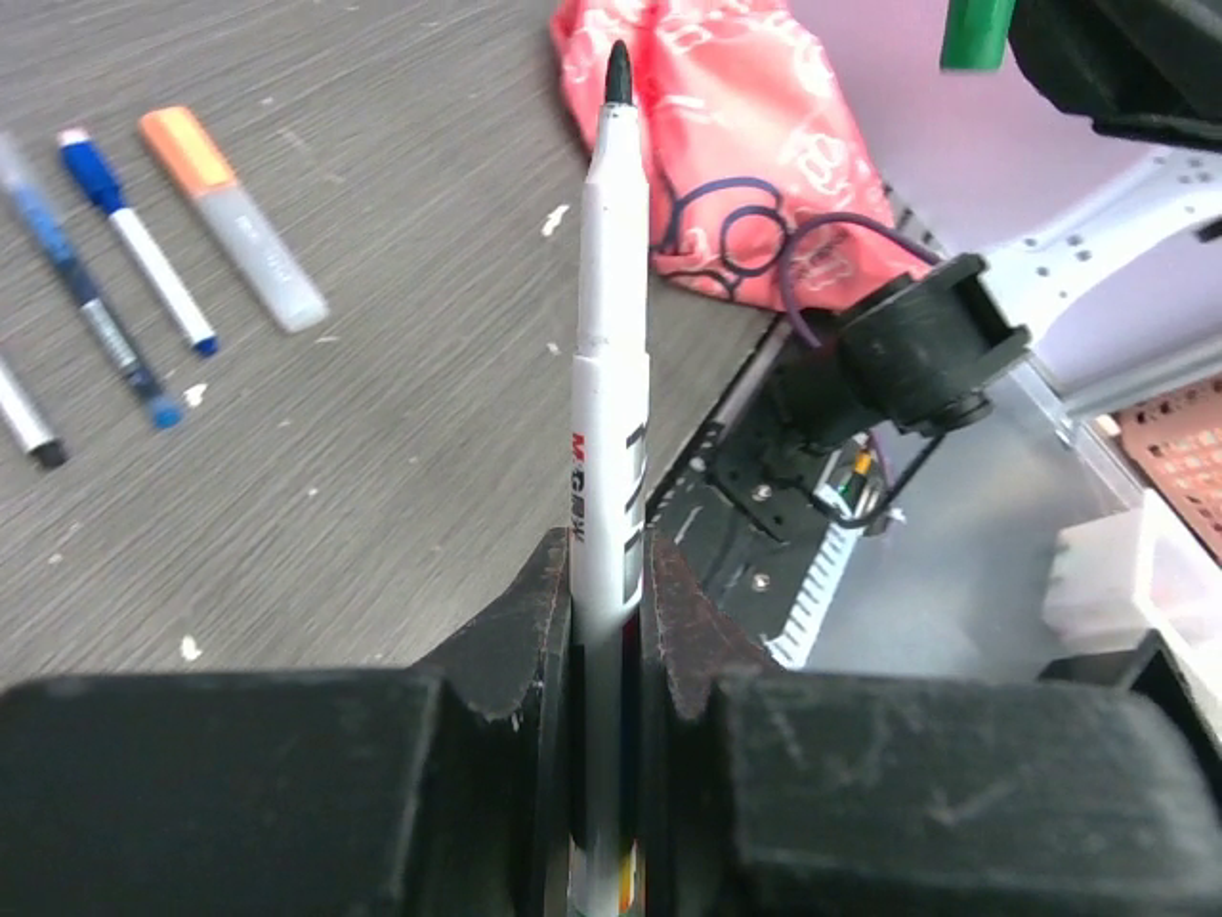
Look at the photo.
Question: Please tell me whether the dark-tipped pen at [621, 94] or the orange highlighter is farther from the camera.
Answer: The orange highlighter sits farther back.

Question: Is it the white pen at [613, 358] or the green pen cap that's closer to the camera?
Answer: The white pen, I think.

Question: The length of the orange highlighter is what?
Answer: My estimate is 11.6 cm.

Question: Quick check: width of the orange highlighter?
Answer: Close to 2.3 cm.

